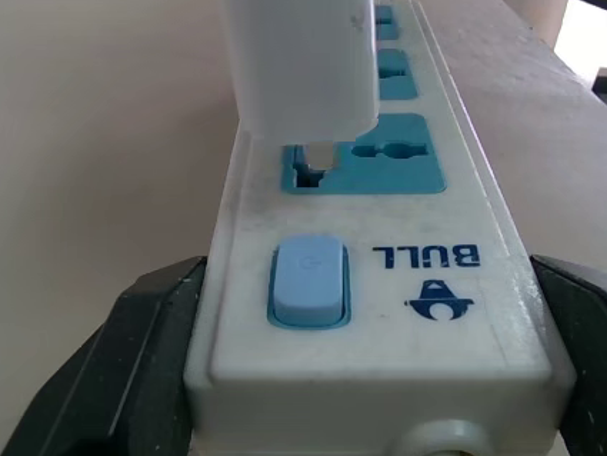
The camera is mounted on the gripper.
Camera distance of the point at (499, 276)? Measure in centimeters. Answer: Maybe 9.2 cm.
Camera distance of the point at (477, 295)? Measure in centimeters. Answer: Maybe 8.9 cm.
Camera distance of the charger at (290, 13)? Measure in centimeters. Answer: Maybe 7.6 cm.
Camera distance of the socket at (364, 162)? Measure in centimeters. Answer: Maybe 12.1 cm.
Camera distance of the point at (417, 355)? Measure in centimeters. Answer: Maybe 8.0 cm.
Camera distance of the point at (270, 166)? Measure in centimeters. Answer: Maybe 12.2 cm.
